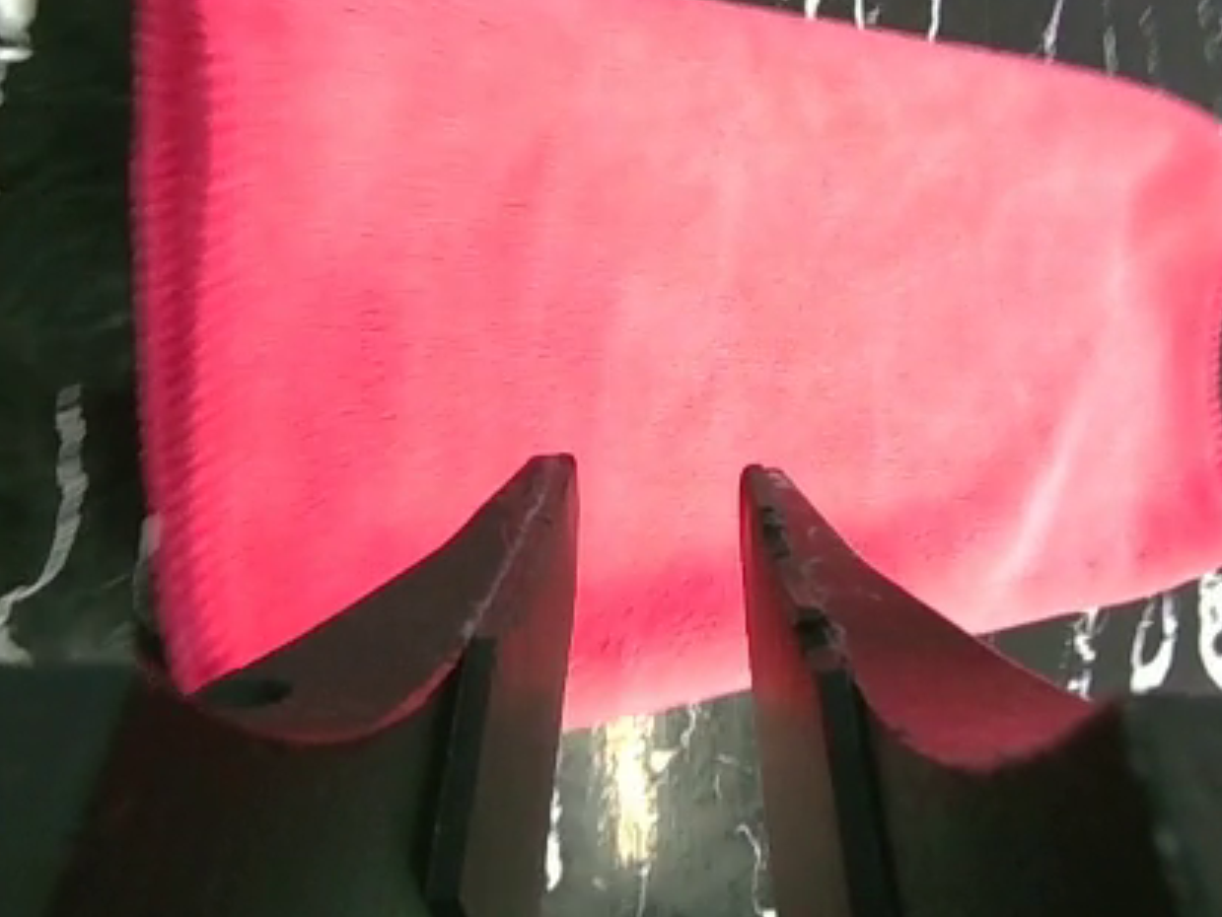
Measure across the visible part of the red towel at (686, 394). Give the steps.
Physical size ~ 15.3 cm
Edges: (658, 707), (723, 3)
Apparent size = sqrt((723 - 658)**2 + (707 - 3)**2) = 707 px
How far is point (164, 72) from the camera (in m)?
0.188
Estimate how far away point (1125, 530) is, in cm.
33.1
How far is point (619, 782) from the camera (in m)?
0.261
